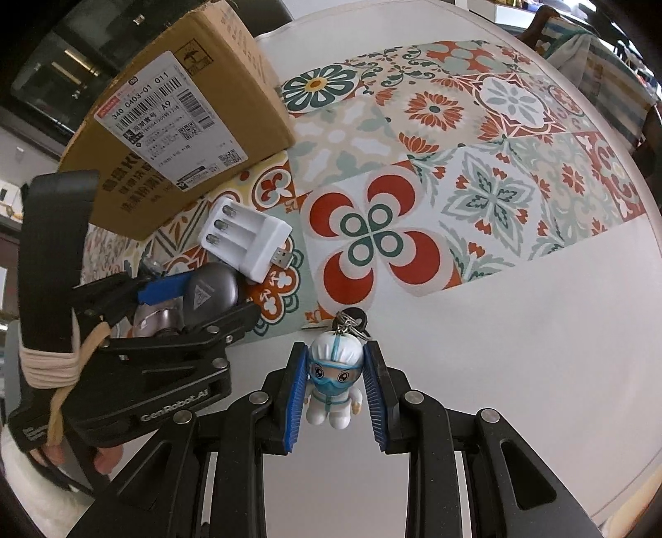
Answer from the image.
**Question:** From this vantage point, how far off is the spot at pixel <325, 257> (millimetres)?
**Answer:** It's roughly 172 mm from the lens.

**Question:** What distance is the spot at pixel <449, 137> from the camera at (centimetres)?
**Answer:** 16.3 cm from the camera.

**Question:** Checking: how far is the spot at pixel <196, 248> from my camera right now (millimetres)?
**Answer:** About 213 mm.

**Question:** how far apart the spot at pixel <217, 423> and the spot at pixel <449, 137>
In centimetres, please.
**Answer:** About 22.8 cm.

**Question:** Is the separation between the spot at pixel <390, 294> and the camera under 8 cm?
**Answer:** nope

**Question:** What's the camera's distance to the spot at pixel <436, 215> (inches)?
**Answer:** Close to 6.1 in.

